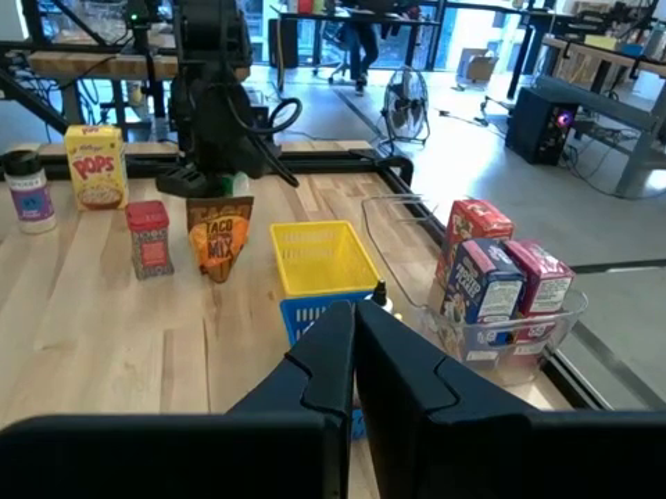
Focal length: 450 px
Q1. How far away does point (532, 71) sit from the point where this was shot, in feet? Number only.
A1. 12.9

Q2. Camera distance of point (509, 83), in feet? Number only.
A2. 14.8

Q3. how far away is point (643, 25) from the camera in this shot
Use feet. Number only.
A3. 9.6

Q4. Please estimate how far point (648, 211) lies from point (611, 334). Use feet. Number only.
A4. 4.8

